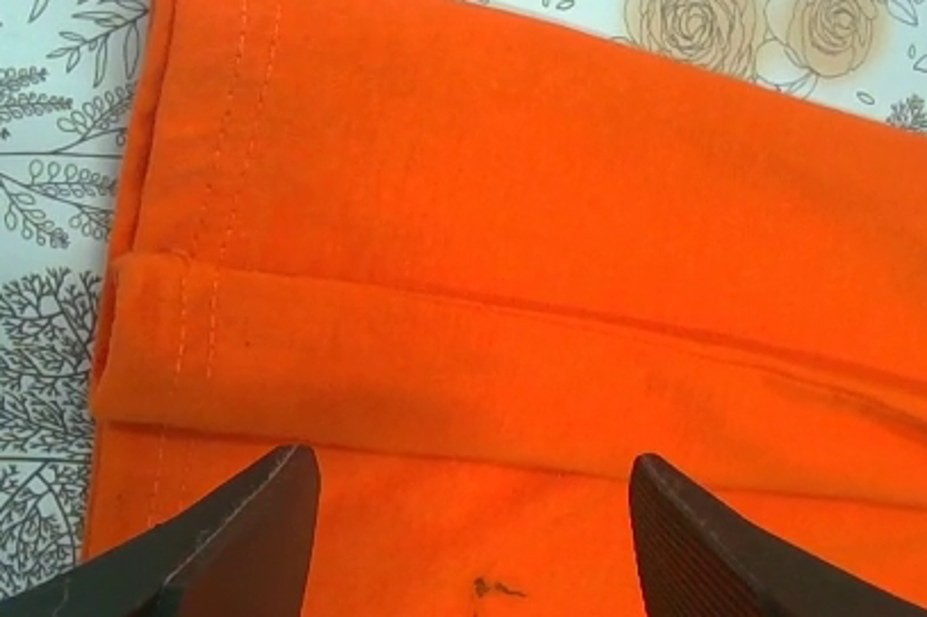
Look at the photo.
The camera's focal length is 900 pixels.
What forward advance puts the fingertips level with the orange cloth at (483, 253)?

Looks like 6.6 centimeters.

